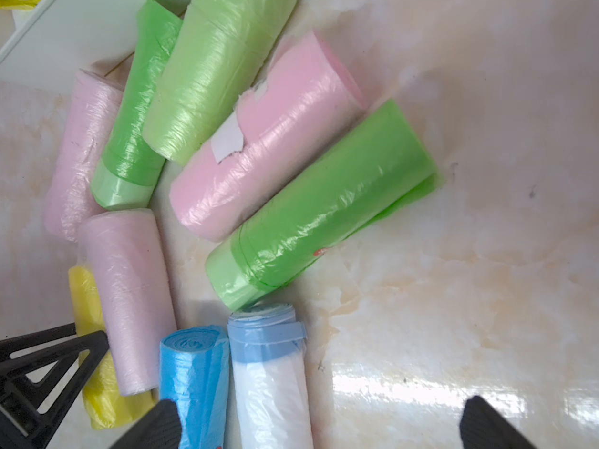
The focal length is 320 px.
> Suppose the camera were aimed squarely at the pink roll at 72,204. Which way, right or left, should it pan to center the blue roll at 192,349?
right
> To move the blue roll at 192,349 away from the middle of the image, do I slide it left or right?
left
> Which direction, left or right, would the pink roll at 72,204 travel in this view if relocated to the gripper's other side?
right
